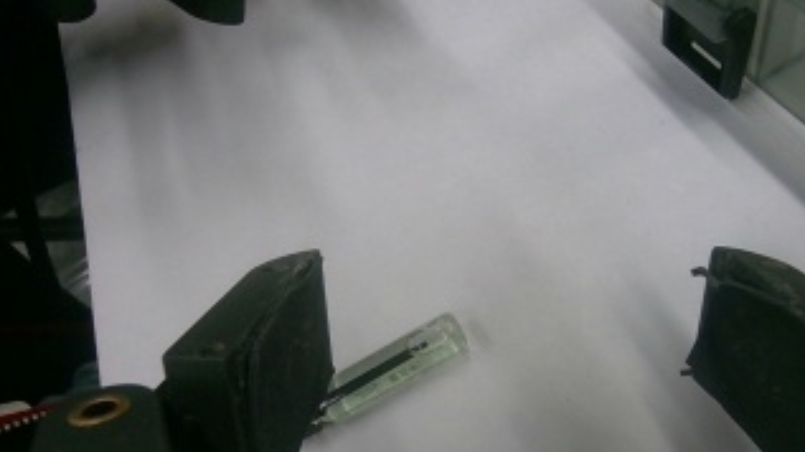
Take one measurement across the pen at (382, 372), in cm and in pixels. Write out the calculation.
True size ≈ 1.2 cm
Edge pixels: (371, 353), (395, 395)
Size in pixels = √((395 − 371)² + (395 − 353)²) = 48 px
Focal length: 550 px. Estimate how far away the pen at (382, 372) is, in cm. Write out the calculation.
Distance from the camera = focal length × true size ÷ size in pixels = 550 × 1.2 ÷ 48 = 13.8 cm
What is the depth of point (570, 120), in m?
0.155
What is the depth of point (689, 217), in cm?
13.2
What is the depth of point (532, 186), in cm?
15.0
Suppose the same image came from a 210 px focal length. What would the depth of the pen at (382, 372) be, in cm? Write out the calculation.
Distance from the camera = focal length × true size ÷ size in pixels = 210 × 1.2 ÷ 48 = 5.2 cm
